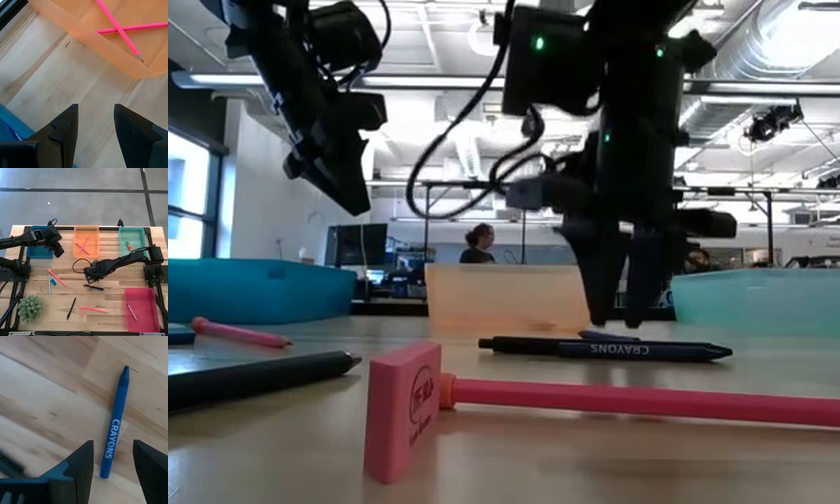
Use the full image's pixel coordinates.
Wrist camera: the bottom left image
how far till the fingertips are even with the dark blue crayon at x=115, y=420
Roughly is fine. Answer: 1 centimetre along the approach axis.
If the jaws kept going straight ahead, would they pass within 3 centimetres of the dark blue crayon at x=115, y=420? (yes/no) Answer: Yes
